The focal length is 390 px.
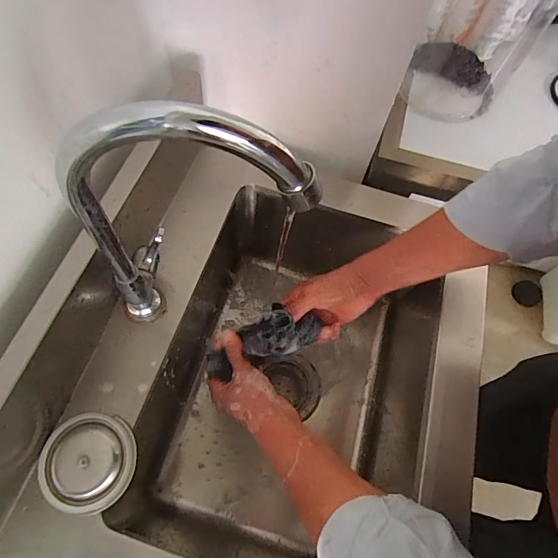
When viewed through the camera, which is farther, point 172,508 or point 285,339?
point 172,508

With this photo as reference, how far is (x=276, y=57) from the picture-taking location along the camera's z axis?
1.453 feet

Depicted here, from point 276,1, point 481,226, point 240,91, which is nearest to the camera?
point 481,226

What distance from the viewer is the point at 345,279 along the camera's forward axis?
438 mm

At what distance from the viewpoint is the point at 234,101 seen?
494 mm

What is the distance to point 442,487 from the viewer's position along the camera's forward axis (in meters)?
0.395

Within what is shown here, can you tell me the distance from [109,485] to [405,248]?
0.367 meters

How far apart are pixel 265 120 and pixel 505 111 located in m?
0.576

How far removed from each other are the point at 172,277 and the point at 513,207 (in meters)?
0.352

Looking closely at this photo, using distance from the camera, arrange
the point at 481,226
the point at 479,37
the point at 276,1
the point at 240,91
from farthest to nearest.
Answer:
the point at 479,37
the point at 240,91
the point at 276,1
the point at 481,226

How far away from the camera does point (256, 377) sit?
1.367 feet

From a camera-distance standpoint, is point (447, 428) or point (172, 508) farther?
point (172, 508)

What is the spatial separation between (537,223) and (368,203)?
0.788 ft

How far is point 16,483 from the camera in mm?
340

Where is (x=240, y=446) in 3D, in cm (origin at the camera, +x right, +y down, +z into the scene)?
(-5.6, 24.3, 56.3)

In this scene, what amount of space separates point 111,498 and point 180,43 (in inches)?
19.15

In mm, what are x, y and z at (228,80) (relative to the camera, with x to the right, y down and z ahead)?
(-64, -249, 478)

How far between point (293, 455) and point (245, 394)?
0.262ft

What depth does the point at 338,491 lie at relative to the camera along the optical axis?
1.011 ft

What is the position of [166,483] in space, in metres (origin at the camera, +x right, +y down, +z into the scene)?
(-0.152, 0.277, 0.522)

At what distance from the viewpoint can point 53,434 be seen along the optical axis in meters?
0.355

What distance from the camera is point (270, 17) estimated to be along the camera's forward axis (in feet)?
1.355

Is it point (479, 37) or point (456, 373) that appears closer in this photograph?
point (456, 373)
